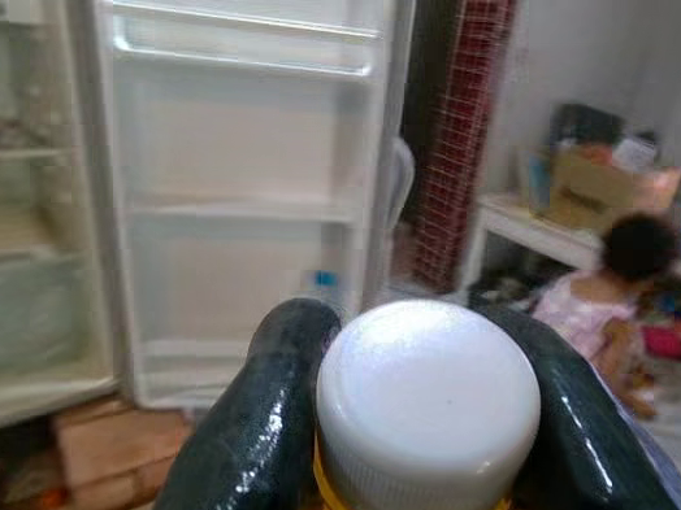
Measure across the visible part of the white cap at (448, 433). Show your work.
Actual span ~ 2.7 cm
Opposite edges: (322, 370), (519, 469)
Apparent span = sqrt((519 - 322)**2 + (469 - 370)**2) = 220 px
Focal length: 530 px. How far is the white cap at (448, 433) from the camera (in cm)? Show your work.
Depth = focal length * actual span / apparent span = 530 * 2.7 / 220 = 6.5 cm
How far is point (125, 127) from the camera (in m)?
0.662
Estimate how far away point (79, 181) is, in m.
0.762
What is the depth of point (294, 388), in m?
0.067
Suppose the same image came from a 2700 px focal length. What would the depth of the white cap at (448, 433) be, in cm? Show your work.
Depth = focal length * actual span / apparent span = 2700 * 2.7 / 220 = 33.1 cm
